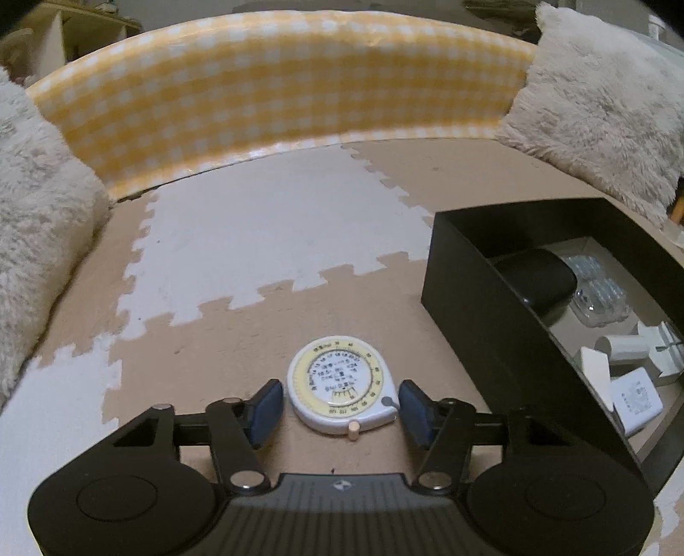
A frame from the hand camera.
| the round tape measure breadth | 5.0 cm |
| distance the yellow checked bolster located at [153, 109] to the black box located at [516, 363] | 46.3 cm |
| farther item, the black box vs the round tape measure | the round tape measure |
